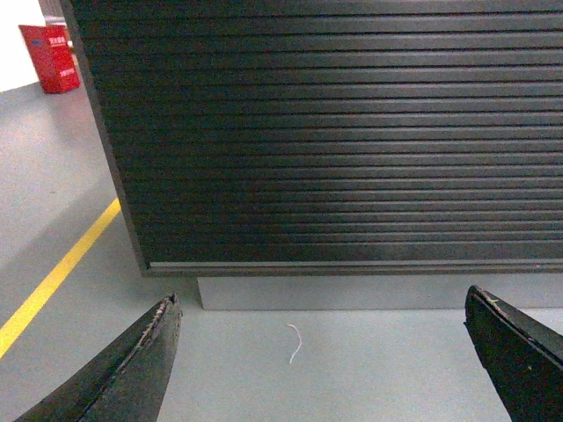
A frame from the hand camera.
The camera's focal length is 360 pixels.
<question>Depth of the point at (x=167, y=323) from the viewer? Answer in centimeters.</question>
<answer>9.1 cm</answer>
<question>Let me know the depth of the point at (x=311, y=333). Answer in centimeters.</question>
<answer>77.7 cm</answer>
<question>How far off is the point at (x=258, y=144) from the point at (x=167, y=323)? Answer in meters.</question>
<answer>0.512 m</answer>
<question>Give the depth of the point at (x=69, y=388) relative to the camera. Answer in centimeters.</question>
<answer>6.8 cm</answer>
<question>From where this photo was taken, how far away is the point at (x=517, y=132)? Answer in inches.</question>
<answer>22.0 in</answer>
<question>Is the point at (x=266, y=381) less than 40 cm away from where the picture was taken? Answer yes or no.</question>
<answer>no</answer>
